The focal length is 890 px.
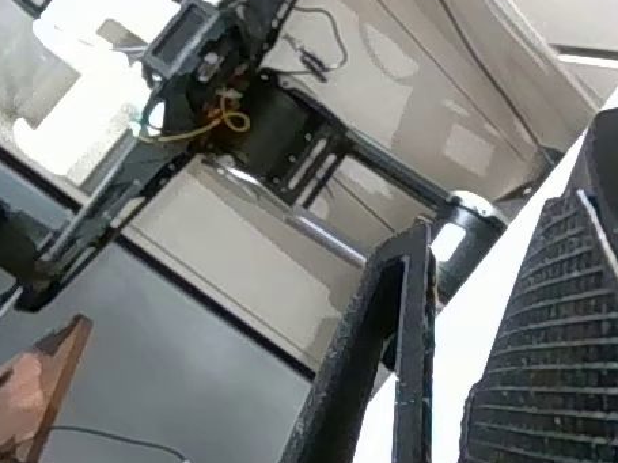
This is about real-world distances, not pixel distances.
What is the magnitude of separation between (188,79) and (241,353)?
2.238 feet

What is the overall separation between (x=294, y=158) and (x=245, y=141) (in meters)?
0.08

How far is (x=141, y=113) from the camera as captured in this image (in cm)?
125.7

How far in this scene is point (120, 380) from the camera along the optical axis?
162.0 cm

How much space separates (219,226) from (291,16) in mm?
437

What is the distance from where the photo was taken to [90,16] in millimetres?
1354

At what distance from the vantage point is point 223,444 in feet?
5.66

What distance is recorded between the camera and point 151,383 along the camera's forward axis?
64.87 inches

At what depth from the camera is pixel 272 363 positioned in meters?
1.77

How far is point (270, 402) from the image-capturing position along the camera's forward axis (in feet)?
5.79

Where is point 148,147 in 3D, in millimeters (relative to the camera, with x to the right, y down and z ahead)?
(-214, -114, 1288)

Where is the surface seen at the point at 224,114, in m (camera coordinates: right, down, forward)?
(-0.111, -0.161, 1.290)

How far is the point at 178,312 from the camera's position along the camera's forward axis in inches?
65.50

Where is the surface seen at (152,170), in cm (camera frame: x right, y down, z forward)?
(-21.1, -8.3, 130.1)

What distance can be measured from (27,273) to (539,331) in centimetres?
129.7

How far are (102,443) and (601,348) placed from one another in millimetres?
1657

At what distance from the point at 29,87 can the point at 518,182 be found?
38.87 inches

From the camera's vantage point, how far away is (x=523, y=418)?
6.3cm
